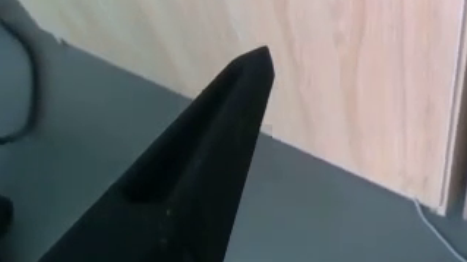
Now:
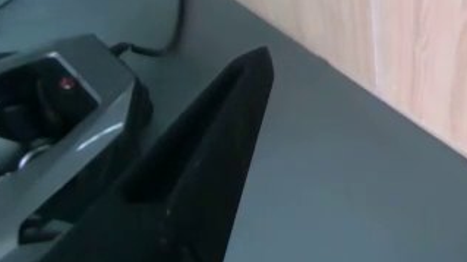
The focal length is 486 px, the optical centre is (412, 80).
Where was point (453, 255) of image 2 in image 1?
out of view
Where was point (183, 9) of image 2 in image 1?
[39, 79]
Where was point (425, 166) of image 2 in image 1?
[338, 203]
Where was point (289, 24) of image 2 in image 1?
[163, 78]
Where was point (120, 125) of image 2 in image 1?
out of view
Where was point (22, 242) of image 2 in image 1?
out of view
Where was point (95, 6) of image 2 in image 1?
out of view
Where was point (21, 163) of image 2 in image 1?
out of view
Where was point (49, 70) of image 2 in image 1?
out of view
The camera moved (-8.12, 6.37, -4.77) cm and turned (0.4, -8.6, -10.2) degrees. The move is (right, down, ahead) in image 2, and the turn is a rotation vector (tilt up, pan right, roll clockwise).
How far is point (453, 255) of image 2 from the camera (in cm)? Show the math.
Match in image 1: out of view, so can't triangulate
Depth ≈ 104.8 cm
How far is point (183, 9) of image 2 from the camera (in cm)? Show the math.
Match in image 1: (39, 79)
Lens distortion: small
Corrected for the turn = (39, 79) rotated by (-0.4, 8.6, 10.2) degrees = (148, 29)
Disparity in x = 148 - 183 = -35 px
Pixels from centre = 148 - 412 = -264 px
Depth = (focal length * move right - pixels from centre * move ahead) / disparity = (486 * (-8.12) - (-264) * (-4.77)) / (-35) = (-3946.32 - 1259.28) / (-35) = -5205.6 / (-35) = 148.7 cm
